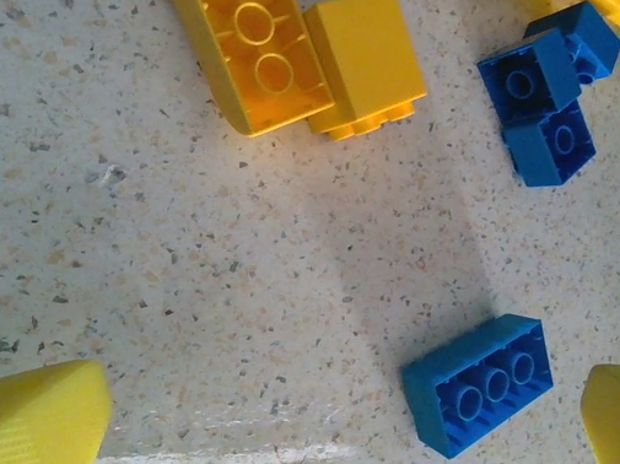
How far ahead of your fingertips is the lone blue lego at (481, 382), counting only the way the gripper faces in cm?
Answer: 7.5 cm
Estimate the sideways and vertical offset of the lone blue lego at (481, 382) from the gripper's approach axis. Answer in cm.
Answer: right 5.6 cm, down 7.7 cm
